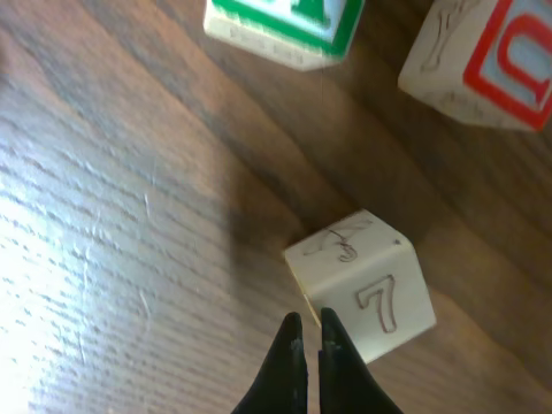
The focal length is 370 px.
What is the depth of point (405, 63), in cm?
11.3
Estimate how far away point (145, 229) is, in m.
0.107
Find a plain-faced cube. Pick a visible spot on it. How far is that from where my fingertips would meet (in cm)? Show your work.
Where the fingertips would meet: pixel (299, 342), depth ~ 9.5 cm
Plain-faced cube: pixel (355, 268), depth ~ 9.6 cm
Ahead = object depth - fingertip depth = 9.6 - 9.5 = 0.1 cm
Right of the fingertips ~ 1.5 cm
Down from the fingertips ~ -1.8 cm
Straight-line distance = sqrt(ahead**2 + right**2 + down**2) = sqrt(0.1**2 + 1.5**2 + (-1.8)**2) = 2.3 cm
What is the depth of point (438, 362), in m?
0.154
